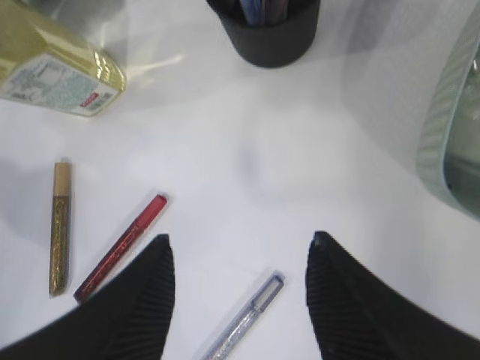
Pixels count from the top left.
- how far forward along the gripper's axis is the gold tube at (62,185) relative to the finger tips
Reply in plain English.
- Along where the gripper points, the separation between its tips and the gold tube at (62,185) is 219 millimetres.
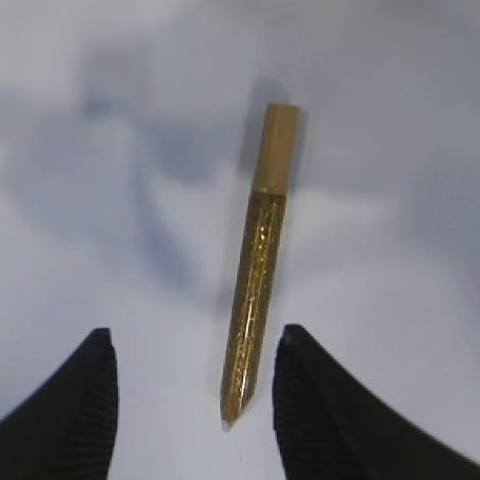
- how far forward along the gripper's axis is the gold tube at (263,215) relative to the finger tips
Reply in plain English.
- Along where the gripper points, the separation between its tips and the gold tube at (263,215) is 78 millimetres.
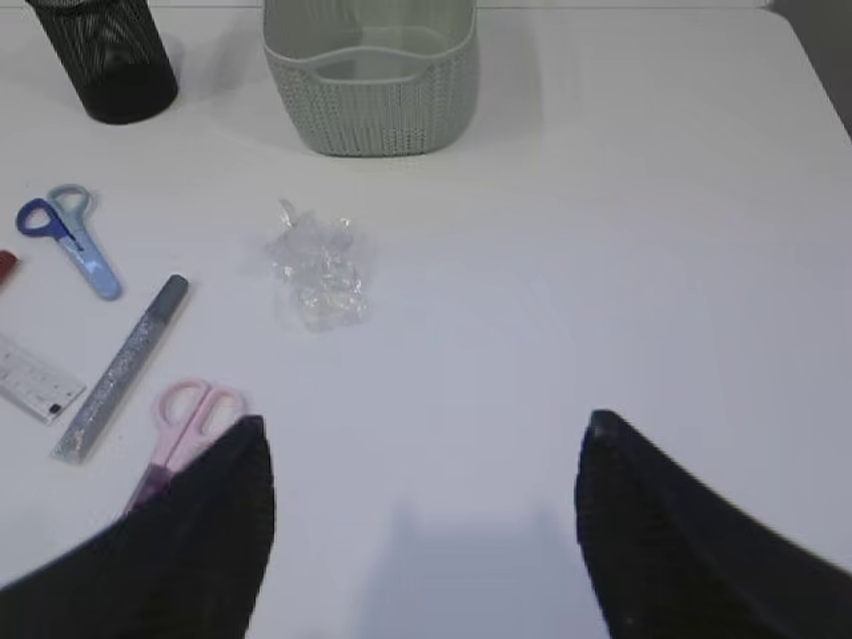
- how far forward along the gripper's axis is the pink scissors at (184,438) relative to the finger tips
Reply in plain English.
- Along where the gripper points, the separation between its tips and the pink scissors at (184,438) is 207 millimetres.
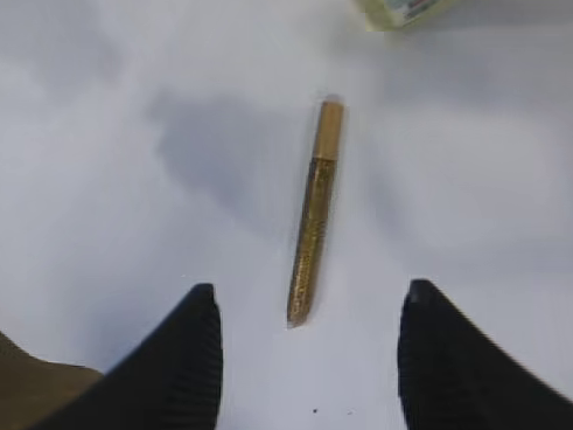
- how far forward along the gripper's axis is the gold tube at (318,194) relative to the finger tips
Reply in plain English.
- Along where the gripper points, the separation between its tips and the gold tube at (318,194) is 187 millimetres.
